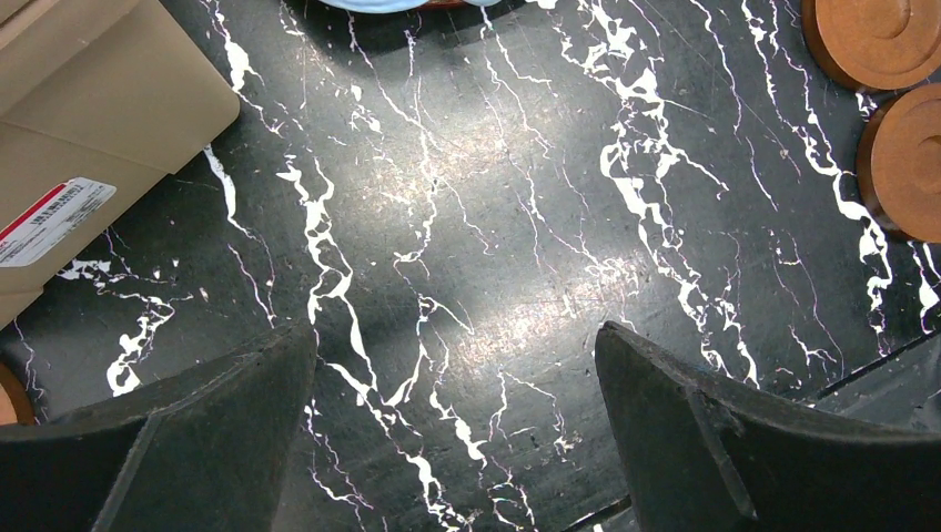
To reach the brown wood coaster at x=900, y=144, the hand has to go right.
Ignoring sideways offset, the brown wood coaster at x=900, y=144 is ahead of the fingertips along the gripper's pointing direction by 191 millimeters.
